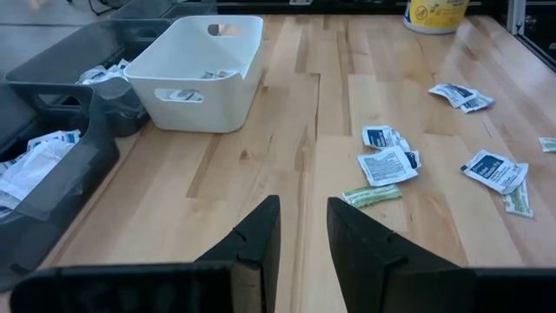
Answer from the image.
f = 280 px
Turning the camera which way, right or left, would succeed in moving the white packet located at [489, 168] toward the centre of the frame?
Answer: Right.
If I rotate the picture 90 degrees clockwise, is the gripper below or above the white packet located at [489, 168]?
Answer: Above.
